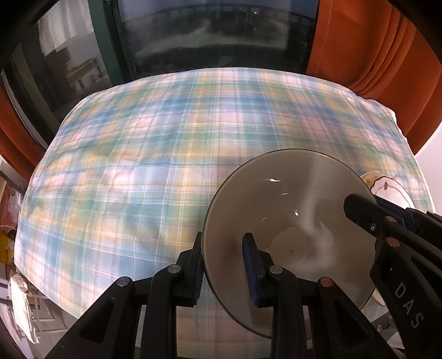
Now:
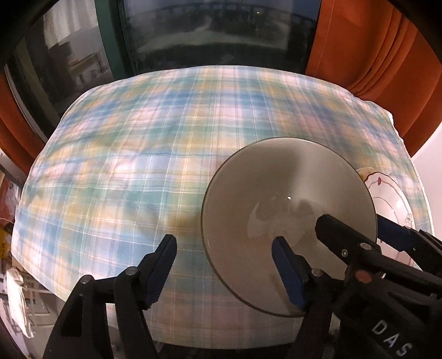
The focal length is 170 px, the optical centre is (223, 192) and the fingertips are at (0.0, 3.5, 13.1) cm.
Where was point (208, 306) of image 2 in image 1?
[212, 320]
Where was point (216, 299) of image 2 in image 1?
[219, 313]
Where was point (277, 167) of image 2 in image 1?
[283, 179]
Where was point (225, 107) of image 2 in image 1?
[225, 112]
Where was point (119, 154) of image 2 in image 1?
[118, 164]
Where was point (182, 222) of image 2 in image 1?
[183, 236]
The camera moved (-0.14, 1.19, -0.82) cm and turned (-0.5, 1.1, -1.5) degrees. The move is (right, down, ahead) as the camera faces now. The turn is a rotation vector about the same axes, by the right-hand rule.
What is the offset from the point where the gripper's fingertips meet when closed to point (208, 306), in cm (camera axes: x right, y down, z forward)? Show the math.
Same point in image 1: (212, 320)
Lens distortion: too large to triangulate
Depth by eye ≈ 15.2 cm
Right of the camera ≈ -1.5 cm
Down from the camera ≈ 12.2 cm
From the fingertips = (right, down, depth) − fingertips = (-1.5, 12.2, 15.2) − (0.0, 3.5, 13.1) = (-1.5, 8.7, 2.1) cm
Between the fingers? no
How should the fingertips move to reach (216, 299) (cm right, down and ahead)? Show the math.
Same point in image 1: (219, 313)
Lens distortion: too large to triangulate
Depth by eye ≈ 15.6 cm
Right of the camera ≈ -0.7 cm
Down from the camera ≈ 11.4 cm
From the fingertips = (right, down, depth) − fingertips = (-0.7, 11.4, 15.6) − (0.0, 3.5, 13.1) = (-0.7, 7.9, 2.5) cm
Between the fingers? no
